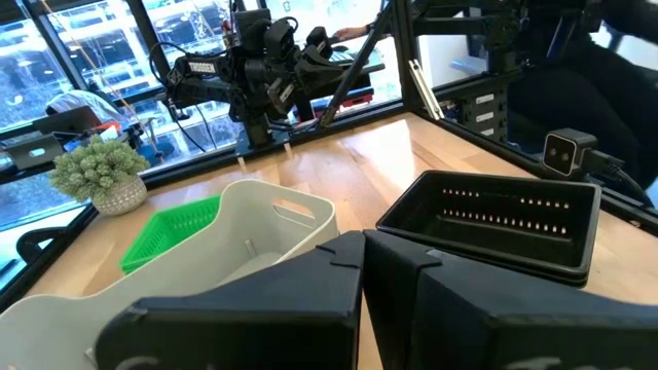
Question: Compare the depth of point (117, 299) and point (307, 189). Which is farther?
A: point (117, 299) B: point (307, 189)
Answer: B

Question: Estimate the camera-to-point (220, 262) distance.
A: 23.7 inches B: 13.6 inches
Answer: B

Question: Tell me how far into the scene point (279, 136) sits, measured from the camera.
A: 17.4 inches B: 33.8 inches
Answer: B

